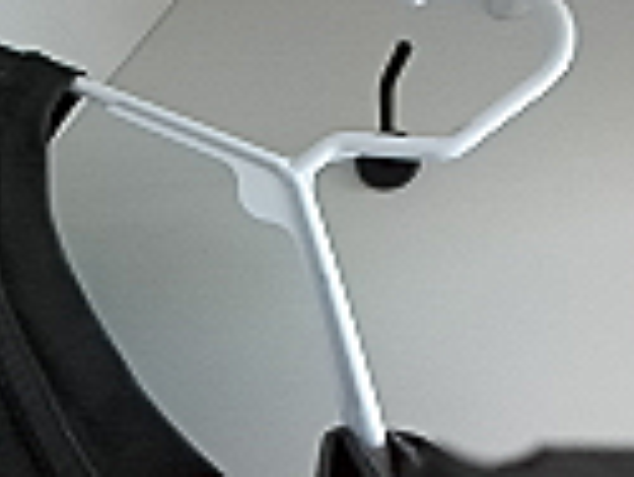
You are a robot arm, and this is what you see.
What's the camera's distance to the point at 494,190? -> Approximately 0.280 meters.
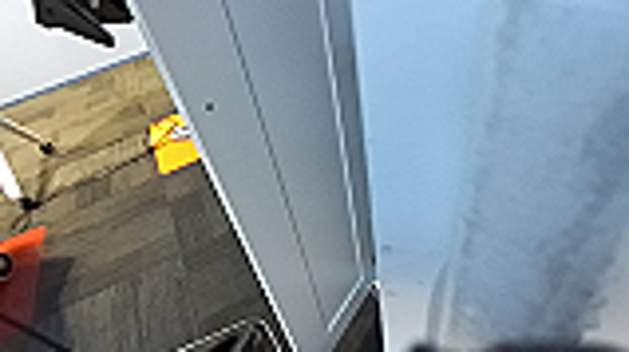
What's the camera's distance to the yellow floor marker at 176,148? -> Approximately 1.959 meters.
